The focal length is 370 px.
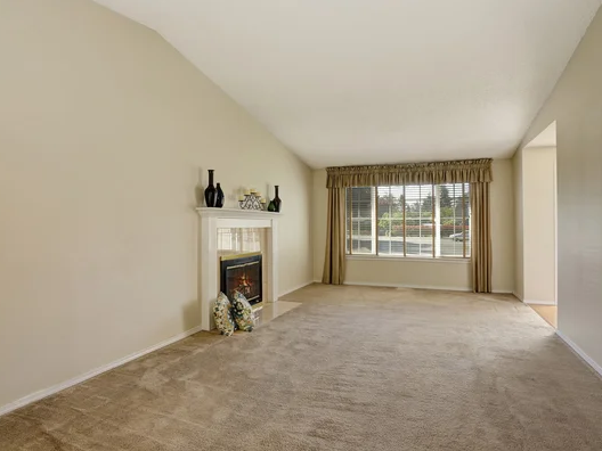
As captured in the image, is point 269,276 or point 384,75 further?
point 269,276

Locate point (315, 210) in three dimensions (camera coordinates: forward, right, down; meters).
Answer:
(7.51, 0.29, -0.31)

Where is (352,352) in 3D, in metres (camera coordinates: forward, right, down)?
(3.37, 0.47, 1.16)

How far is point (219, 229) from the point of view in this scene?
4.45m

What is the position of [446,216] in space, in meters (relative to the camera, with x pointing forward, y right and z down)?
(6.68, 2.65, -0.16)

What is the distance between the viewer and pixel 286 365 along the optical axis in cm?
308

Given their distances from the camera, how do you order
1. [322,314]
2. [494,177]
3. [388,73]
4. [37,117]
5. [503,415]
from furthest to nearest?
1. [494,177]
2. [322,314]
3. [388,73]
4. [37,117]
5. [503,415]

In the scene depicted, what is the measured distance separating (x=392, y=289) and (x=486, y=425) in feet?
14.9

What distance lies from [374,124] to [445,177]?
6.95 feet

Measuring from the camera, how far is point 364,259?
23.6 feet

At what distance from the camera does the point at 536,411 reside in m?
2.23

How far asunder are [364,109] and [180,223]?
2695 mm

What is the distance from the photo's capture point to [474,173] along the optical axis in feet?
20.7

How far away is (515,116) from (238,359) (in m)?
4.39

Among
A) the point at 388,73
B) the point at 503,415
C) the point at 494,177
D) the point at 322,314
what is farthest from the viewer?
the point at 494,177

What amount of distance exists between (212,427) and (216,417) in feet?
0.37

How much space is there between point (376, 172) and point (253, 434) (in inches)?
223

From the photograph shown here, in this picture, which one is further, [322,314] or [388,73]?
[322,314]

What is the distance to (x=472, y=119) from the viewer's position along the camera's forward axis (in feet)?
15.8

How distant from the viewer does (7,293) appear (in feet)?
7.95

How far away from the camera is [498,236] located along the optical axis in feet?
20.4

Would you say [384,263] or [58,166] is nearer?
[58,166]

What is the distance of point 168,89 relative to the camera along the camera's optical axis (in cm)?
376
